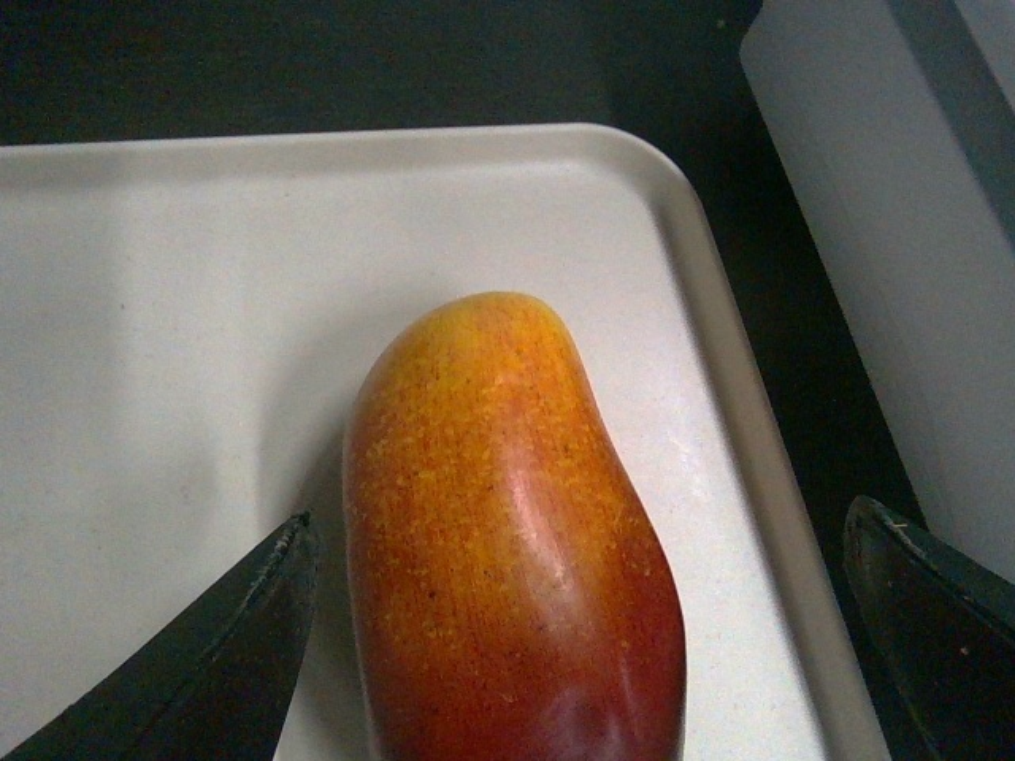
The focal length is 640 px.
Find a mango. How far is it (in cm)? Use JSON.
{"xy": [519, 622], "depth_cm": 9.6}
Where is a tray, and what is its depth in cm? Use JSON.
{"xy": [206, 294], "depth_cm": 16.8}
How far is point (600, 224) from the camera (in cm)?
19.3
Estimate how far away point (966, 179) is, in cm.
12.8
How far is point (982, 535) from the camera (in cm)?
13.3
